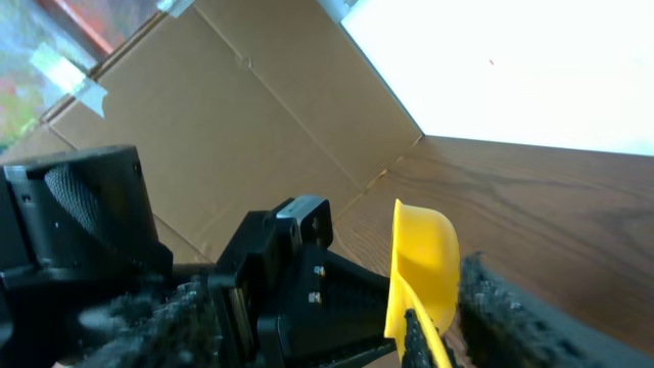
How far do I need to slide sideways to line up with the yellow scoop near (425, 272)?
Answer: Right 4.0 cm.
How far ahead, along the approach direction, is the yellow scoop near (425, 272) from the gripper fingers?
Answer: 3.4 cm.
